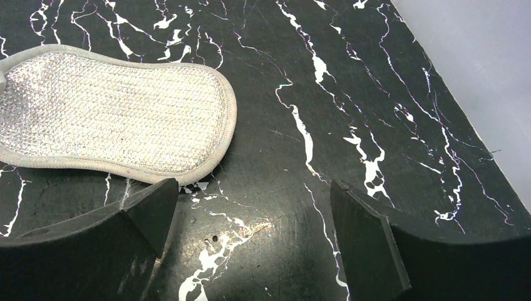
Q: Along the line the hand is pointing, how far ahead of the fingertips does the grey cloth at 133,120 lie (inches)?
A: 1.8 in.
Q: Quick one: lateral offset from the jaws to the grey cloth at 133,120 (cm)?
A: Around 7.6 cm to the left.
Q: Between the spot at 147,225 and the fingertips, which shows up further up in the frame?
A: In the frame, the fingertips appear further up.
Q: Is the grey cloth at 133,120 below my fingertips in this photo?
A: No.
